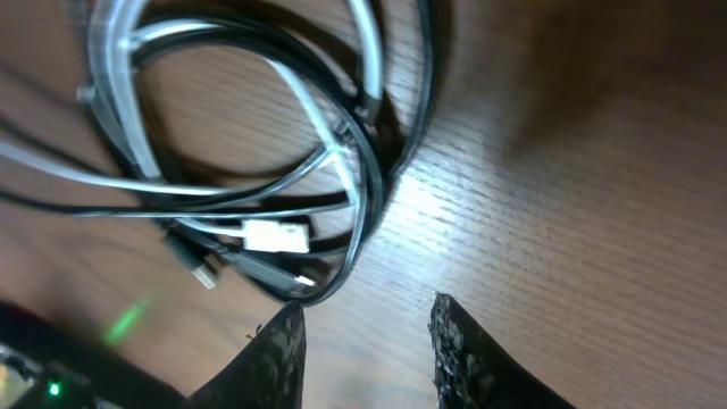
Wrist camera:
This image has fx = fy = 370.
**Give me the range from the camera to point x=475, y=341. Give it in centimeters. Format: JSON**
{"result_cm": 6.8}

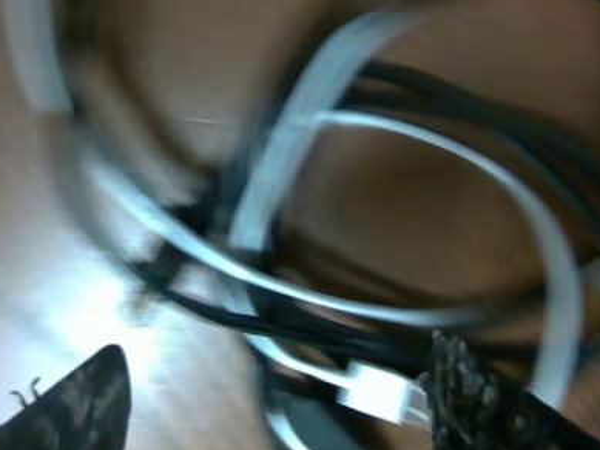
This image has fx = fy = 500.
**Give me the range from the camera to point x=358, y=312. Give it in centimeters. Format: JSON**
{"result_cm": 15.0}

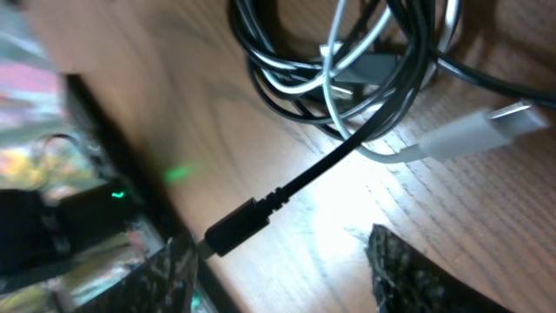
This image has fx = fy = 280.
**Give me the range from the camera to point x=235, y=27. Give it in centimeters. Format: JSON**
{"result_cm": 16.7}

